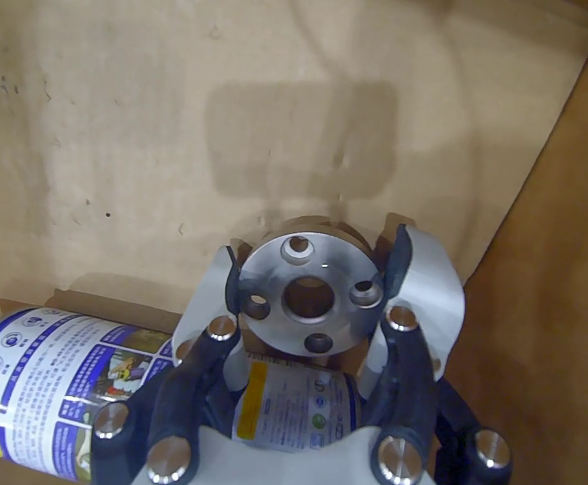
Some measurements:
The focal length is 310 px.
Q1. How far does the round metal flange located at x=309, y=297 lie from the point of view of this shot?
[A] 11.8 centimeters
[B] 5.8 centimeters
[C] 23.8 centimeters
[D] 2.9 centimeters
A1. A

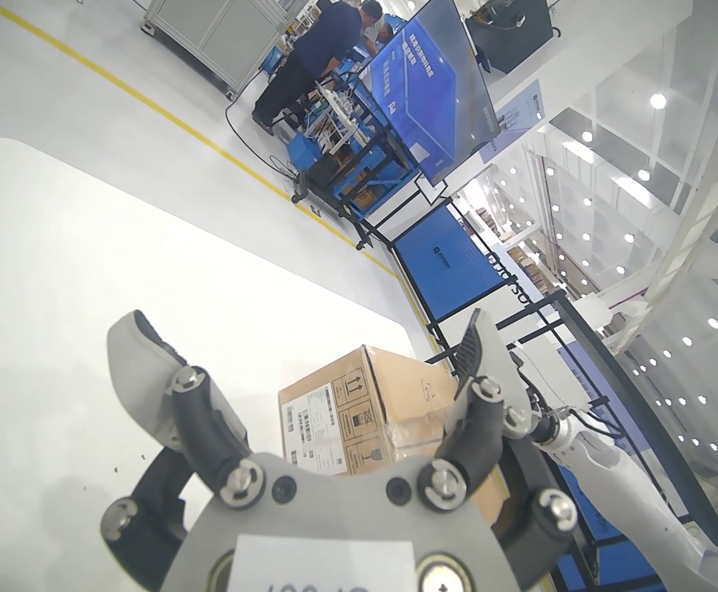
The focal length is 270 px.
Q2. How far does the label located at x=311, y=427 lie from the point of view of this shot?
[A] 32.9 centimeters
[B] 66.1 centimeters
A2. A

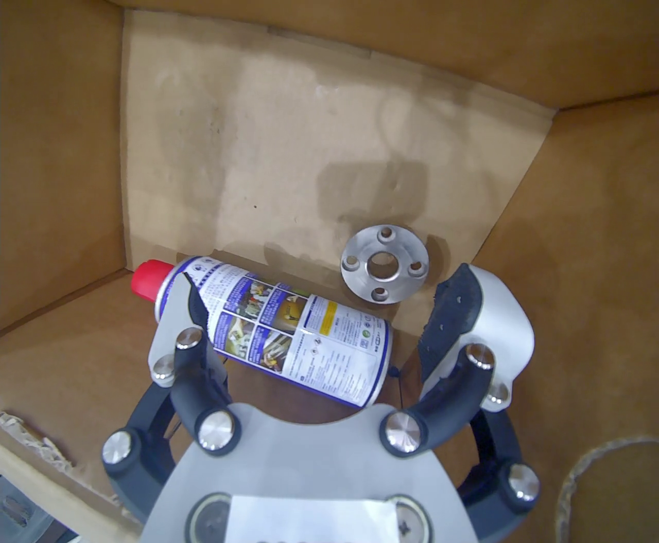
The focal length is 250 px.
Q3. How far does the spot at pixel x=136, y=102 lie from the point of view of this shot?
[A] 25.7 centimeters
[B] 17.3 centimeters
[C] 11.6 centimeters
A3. B

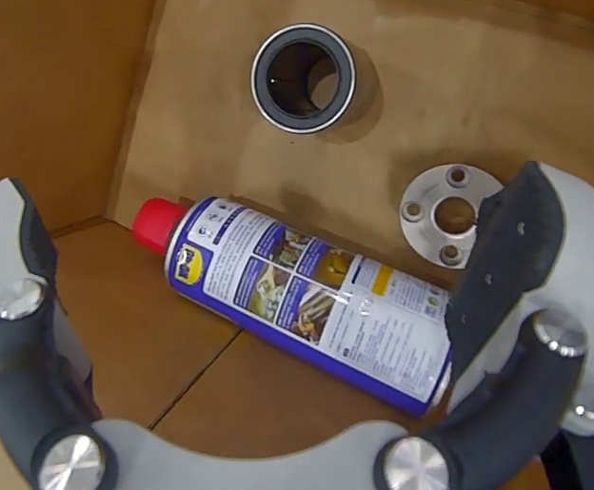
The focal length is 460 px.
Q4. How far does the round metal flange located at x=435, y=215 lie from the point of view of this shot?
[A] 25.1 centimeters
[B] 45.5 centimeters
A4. A

